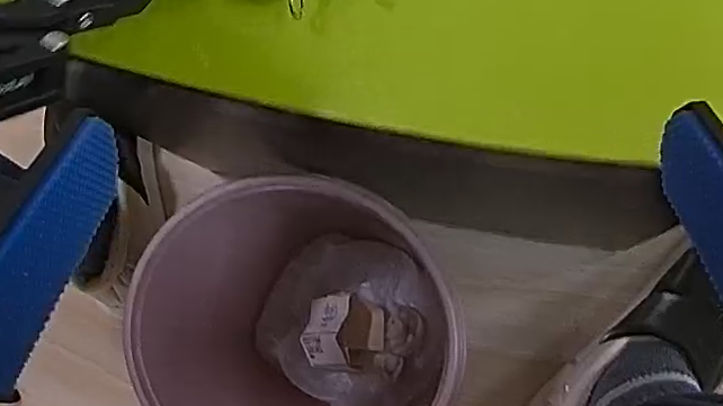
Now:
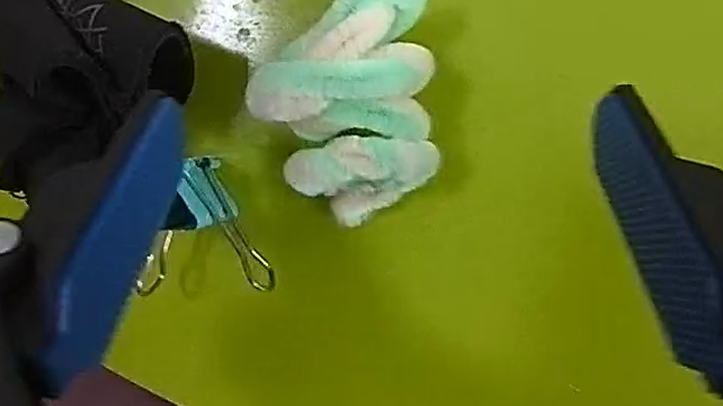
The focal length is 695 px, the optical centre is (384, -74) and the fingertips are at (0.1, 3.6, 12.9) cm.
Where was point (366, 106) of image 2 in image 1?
out of view
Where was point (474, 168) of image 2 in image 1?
out of view
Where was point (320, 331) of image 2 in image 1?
[402, 28]
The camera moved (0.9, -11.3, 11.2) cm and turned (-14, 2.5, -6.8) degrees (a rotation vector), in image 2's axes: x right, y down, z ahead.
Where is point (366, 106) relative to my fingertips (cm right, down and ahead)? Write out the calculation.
Same point in image 1: out of view, so can't triangulate
Estimated depth ≈ 12.3 cm
Right of the camera = (x - centre x) × depth / focal length = (366 - 384) × 12.3 / 695 = -0.3 cm
Down from the camera = (y - centre y) × depth / focal length = (106 - (-74)) × 12.3 / 695 = 3.2 cm
Offset = (right, down, depth) - fingertips = (-0.3, 3.2, 12.3) - (0.1, 3.6, 12.9) = (-0.4, -0.4, -0.6) cm
Between the fingers? yes
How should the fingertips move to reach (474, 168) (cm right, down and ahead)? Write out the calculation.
Same point in image 1: out of view, so can't triangulate
Estimated depth ≈ 14.2 cm
Right of the camera ≈ 1.9 cm
Down from the camera ≈ 5.2 cm
Offset = (right, down, depth) - fingertips = (1.9, 5.2, 14.2) - (0.1, 3.6, 12.9) = (1.8, 1.6, 1.3) cm
Between the fingers? no
